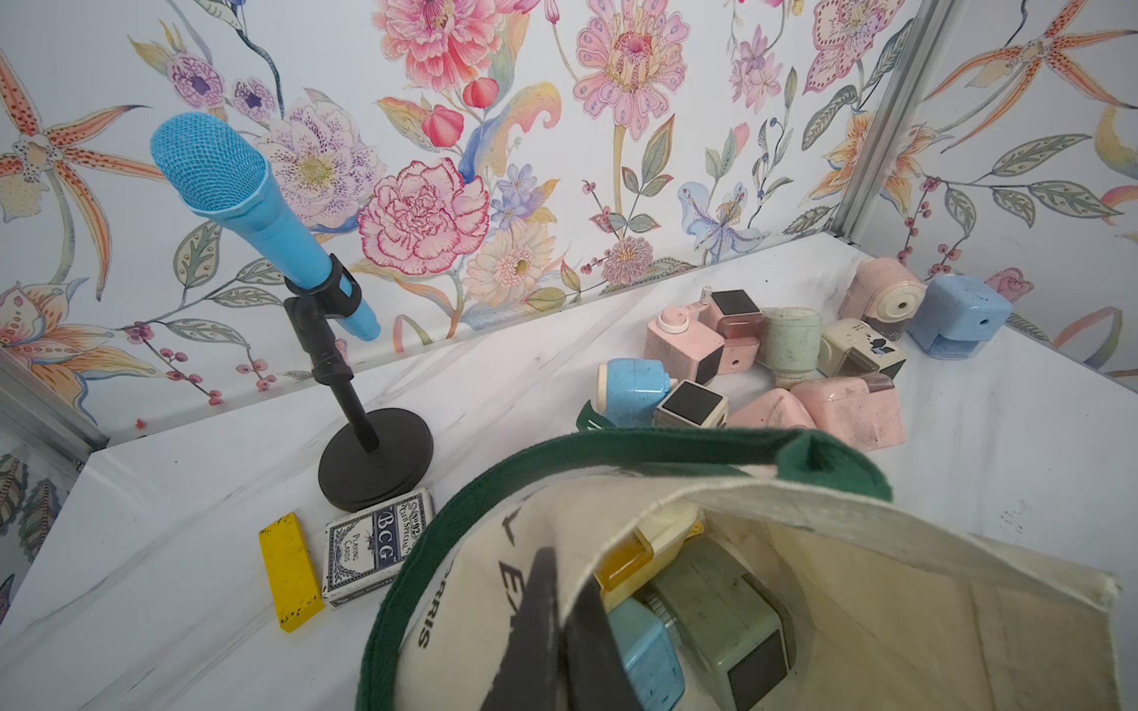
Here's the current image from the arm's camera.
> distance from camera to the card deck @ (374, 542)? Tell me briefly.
339 millimetres from the camera.
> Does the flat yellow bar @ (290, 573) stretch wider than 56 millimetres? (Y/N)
N
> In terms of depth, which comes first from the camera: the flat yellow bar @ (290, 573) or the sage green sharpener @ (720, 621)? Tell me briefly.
That's the sage green sharpener.
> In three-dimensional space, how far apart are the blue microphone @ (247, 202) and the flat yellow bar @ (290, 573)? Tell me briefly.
approx 277 millimetres
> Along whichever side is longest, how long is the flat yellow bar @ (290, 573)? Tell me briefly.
My estimate is 90 millimetres.
